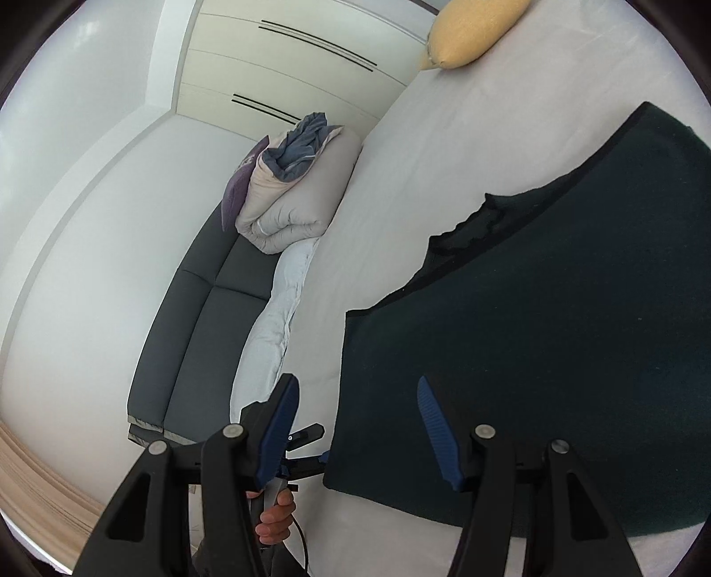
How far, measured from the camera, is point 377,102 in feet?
5.931

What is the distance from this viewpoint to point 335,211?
1.167m

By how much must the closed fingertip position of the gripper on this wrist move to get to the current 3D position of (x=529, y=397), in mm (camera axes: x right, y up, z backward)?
(104, -19, -5)

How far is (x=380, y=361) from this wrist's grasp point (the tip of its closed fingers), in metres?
0.181

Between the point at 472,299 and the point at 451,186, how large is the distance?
222mm

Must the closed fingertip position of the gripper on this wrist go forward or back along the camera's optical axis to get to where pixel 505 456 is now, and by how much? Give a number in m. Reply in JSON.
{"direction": "back", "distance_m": 0.068}

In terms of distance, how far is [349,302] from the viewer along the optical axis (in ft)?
1.837

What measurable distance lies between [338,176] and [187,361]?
119.1 centimetres

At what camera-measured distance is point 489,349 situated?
0.587 ft

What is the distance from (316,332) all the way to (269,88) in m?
2.303

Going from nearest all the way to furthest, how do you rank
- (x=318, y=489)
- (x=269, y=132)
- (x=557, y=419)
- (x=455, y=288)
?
(x=557, y=419) → (x=455, y=288) → (x=318, y=489) → (x=269, y=132)

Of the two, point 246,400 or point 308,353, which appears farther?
point 246,400

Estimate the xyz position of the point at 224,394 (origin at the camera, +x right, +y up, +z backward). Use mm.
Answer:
(-656, -442, -1199)

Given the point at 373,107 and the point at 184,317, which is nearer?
the point at 184,317

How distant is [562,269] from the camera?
0.462 ft

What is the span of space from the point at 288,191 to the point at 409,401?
43.81 inches

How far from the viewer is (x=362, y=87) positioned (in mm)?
1702

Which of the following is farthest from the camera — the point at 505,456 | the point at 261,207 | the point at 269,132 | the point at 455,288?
the point at 269,132

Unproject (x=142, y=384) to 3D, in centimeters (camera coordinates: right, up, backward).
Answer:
(-110.3, -40.2, -104.3)

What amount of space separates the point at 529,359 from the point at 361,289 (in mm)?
394

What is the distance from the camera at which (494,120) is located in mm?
294

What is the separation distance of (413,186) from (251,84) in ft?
7.610

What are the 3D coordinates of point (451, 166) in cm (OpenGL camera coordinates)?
(15.1, 22.3, -37.1)

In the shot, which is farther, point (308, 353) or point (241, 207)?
point (241, 207)

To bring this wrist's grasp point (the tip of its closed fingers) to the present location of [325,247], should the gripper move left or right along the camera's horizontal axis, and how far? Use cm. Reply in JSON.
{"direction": "left", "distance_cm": 11.5}

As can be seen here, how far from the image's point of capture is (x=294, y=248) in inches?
50.66

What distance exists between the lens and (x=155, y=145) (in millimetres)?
1606
